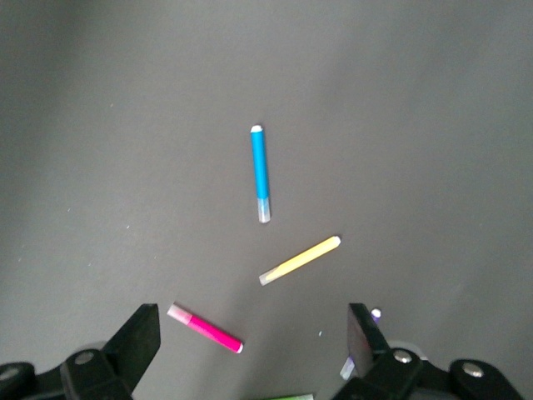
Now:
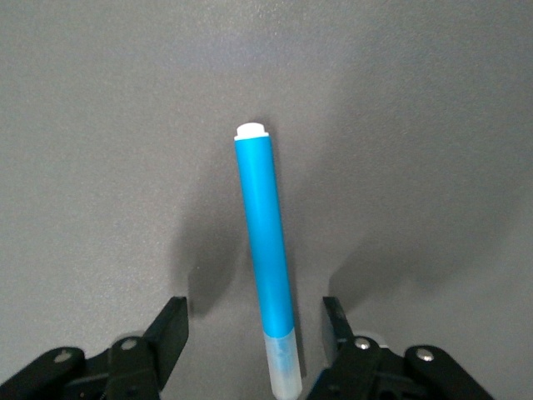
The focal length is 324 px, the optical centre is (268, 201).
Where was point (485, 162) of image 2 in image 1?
[331, 141]
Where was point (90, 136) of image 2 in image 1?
[196, 125]
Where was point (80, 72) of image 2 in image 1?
[195, 104]
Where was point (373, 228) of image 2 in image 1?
[293, 162]
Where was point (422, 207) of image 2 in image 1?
[310, 155]
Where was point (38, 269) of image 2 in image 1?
[173, 173]
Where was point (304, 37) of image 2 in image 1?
[271, 96]
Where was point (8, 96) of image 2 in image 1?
[169, 110]
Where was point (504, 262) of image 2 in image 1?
[338, 176]
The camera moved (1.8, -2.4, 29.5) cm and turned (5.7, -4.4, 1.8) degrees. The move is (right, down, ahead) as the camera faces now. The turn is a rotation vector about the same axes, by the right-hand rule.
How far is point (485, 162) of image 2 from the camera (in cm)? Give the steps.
Same point in image 1: (331, 141)
Lens distortion: small
Without the rotation = (331, 141) rotated by (-5.7, 4.4, -1.8) degrees = (355, 171)
Shift in x = 355 - 485 = -130 px
Pixels from centre = 355 - 268 = 87 px
Depth = (focal length × move right - pixels from centre × move ahead) / shift = (324 × 1.8 - 87 × 29.5) / (-130) = (583.2 - 2566.5) / (-130) = -1983.3 / (-130) = 15.3 cm
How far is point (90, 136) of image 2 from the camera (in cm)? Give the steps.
Same point in image 1: (196, 125)
Lens distortion: small
Without the rotation = (196, 125) rotated by (-5.7, 4.4, -1.8) degrees = (221, 161)
Shift in x = 221 - 90 = 131 px
Pixels from centre = 221 - 268 = -47 px
Depth = (focal length × move right - pixels from centre × move ahead) / shift = (324 × 1.8 - (-47) × 29.5) / 131 = (583.2 - (-1386.5)) / 131 = 1969.7 / 131 = 15.0 cm
